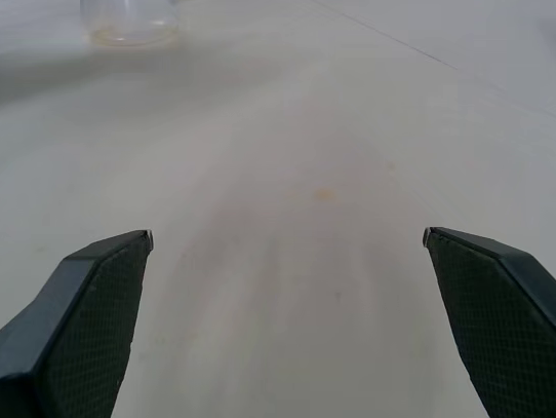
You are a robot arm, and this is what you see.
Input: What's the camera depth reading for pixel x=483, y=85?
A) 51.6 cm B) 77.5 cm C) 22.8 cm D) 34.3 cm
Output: D
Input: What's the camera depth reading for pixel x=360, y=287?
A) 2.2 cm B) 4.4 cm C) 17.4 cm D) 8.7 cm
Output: C
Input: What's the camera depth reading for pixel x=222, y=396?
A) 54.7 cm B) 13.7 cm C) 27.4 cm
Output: B
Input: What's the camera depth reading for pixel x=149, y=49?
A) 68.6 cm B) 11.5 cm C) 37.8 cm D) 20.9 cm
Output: C
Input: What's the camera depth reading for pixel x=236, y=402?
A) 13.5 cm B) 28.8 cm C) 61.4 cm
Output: A
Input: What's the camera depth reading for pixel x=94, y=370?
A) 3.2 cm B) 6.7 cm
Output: B
